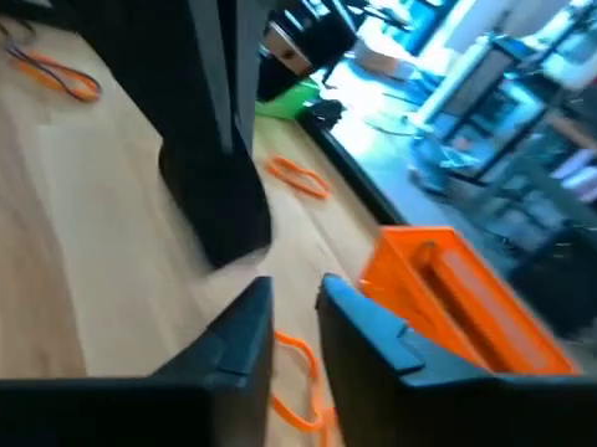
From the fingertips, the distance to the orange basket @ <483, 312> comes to 12.3 inches.
